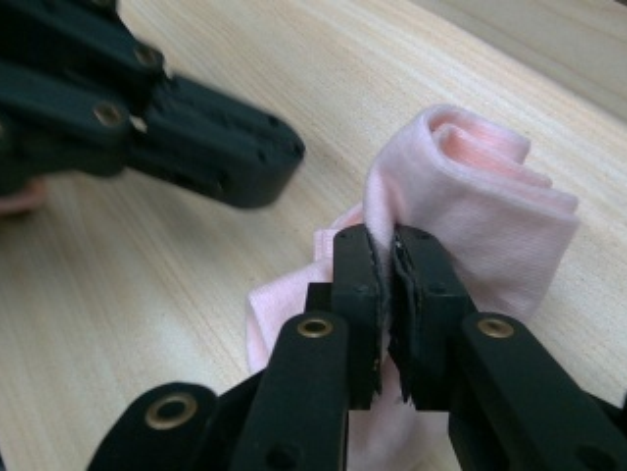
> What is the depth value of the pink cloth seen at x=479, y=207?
77 mm.
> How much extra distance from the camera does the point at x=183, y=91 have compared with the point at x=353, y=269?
34 mm.
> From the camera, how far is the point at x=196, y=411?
57 mm.
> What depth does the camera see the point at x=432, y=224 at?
83 mm.
